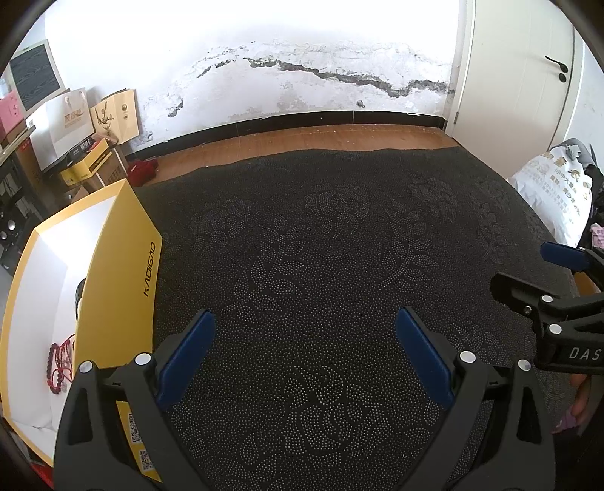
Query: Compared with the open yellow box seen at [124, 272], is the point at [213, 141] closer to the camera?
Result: no
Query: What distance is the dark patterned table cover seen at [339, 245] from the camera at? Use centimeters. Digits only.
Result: 26
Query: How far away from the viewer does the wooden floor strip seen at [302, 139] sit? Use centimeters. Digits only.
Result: 130
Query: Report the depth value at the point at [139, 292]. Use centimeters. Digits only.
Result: 19
